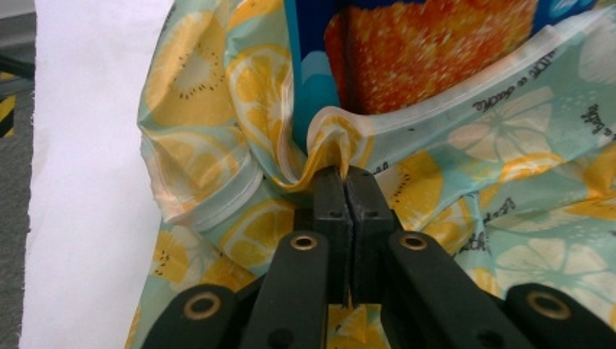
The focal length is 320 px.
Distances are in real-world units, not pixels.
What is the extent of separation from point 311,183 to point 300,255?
0.036 metres

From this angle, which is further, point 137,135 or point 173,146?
point 137,135

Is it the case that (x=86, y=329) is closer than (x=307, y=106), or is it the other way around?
(x=307, y=106)

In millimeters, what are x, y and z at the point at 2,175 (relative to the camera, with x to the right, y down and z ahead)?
(-866, 2, 885)

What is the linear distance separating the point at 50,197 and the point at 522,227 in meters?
0.228

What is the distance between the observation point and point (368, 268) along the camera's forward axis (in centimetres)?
7.9

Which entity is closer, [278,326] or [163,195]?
[278,326]

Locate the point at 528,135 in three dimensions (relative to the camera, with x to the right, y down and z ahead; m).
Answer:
(0.086, -0.015, 0.123)

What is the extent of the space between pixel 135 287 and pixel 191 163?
8.1cm

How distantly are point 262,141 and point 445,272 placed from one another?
0.061 meters

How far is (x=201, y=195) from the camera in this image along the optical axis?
3.89 inches

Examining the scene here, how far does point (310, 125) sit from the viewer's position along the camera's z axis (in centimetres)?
10.2

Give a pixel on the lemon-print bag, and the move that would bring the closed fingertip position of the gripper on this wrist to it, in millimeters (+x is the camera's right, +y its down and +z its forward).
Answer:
[218, 146], offset (-38, -16, -14)

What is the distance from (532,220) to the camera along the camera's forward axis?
128 mm

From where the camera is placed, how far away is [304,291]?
56 mm

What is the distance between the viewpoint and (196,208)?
96 mm

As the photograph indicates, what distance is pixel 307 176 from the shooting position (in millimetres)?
98

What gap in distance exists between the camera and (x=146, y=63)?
0.742 ft
